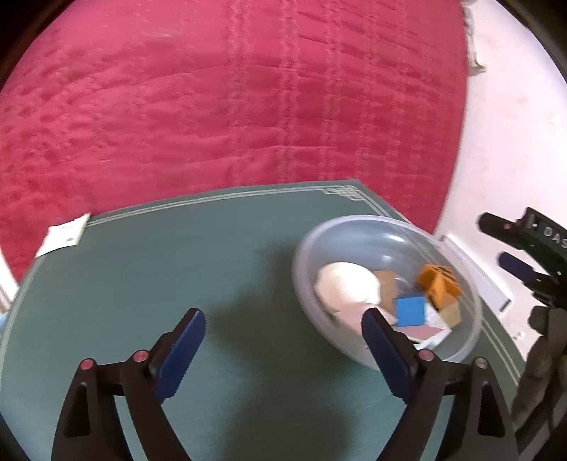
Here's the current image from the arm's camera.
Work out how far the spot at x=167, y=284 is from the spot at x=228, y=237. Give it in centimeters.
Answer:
10.9 centimeters
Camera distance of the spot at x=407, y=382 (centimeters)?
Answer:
5.8 centimeters
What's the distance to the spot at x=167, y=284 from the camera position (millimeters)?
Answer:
227 millimeters
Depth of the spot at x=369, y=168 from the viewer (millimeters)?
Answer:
506 millimeters
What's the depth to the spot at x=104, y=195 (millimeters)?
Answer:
341 millimeters
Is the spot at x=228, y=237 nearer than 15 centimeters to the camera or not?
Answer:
nope
